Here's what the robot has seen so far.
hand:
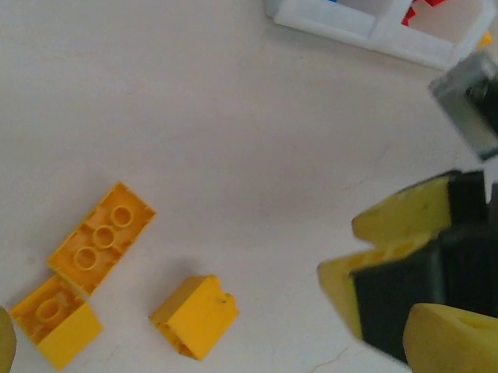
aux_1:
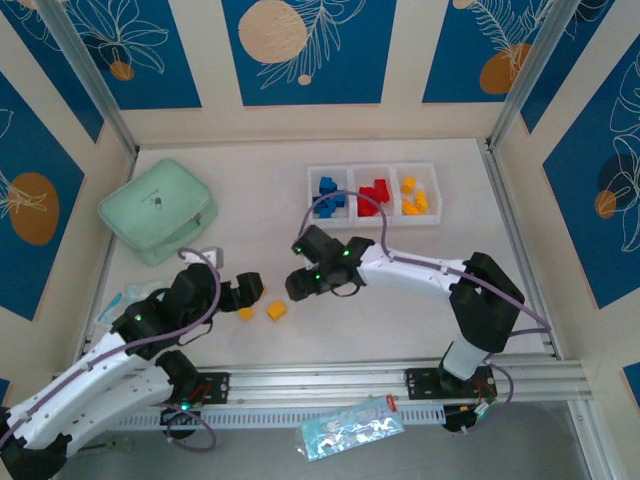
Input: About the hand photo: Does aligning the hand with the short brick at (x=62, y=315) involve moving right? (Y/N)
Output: N
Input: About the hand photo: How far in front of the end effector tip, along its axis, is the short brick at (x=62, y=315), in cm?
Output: 8.6 cm
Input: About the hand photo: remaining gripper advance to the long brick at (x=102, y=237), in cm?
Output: 12.2 cm
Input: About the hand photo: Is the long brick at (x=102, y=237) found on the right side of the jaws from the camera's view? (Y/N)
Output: N
